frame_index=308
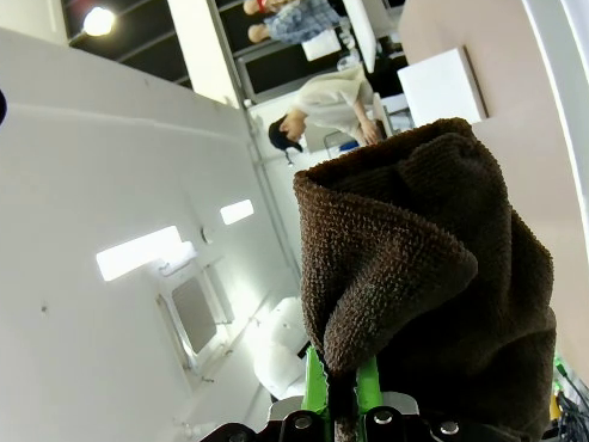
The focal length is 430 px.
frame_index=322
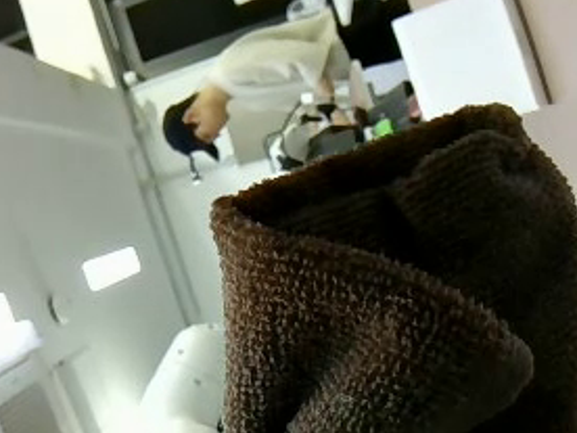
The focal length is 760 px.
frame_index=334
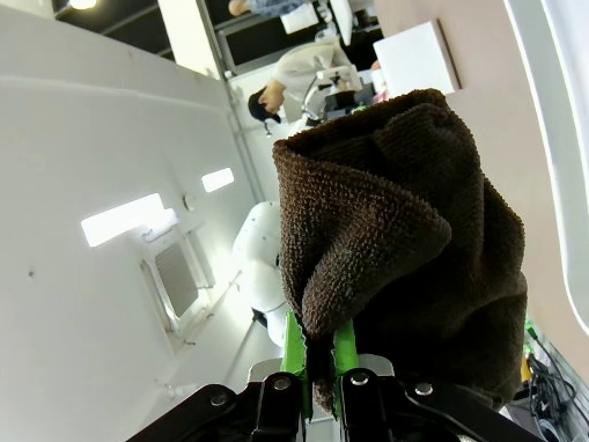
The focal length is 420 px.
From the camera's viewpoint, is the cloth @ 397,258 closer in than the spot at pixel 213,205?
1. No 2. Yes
2.
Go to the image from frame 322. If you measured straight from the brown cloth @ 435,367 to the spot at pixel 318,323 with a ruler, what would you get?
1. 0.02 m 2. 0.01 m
1.
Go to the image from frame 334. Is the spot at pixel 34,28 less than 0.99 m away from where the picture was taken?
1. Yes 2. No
2.
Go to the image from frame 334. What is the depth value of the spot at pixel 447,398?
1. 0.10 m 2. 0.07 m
1.
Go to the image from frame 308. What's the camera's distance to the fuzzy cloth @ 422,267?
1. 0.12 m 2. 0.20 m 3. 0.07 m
1.
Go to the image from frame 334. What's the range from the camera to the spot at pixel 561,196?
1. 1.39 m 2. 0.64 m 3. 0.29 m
3.
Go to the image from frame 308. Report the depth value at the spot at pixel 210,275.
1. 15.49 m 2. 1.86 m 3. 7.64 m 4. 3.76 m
4.
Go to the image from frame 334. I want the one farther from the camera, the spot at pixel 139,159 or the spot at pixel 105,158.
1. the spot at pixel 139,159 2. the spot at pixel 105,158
1.
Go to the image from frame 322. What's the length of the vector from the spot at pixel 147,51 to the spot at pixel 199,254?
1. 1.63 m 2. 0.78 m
1.
